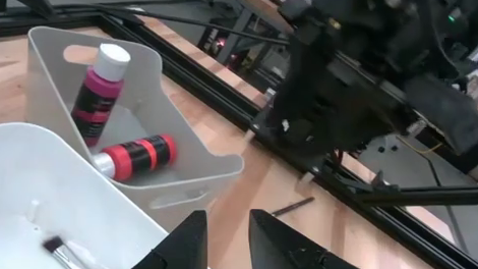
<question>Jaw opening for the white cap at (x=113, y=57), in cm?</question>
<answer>2.6</answer>
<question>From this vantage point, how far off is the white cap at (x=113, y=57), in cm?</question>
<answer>27.2</answer>
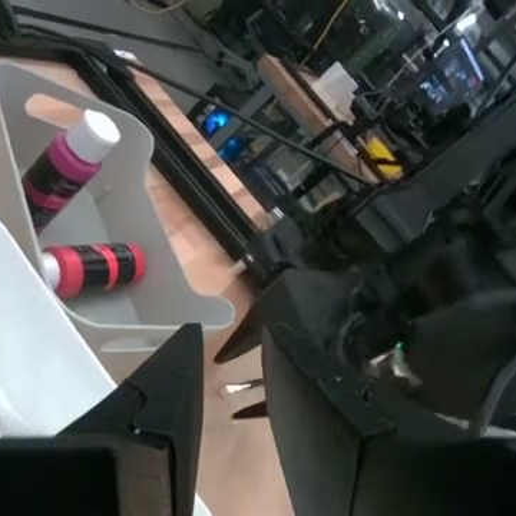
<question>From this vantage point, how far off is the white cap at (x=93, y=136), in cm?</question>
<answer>27.9</answer>
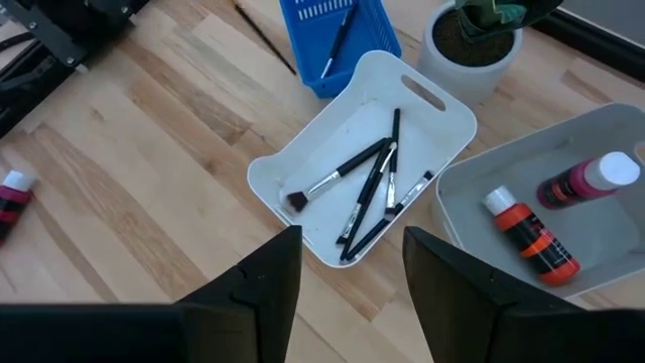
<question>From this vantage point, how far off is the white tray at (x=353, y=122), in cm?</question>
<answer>40.0</answer>
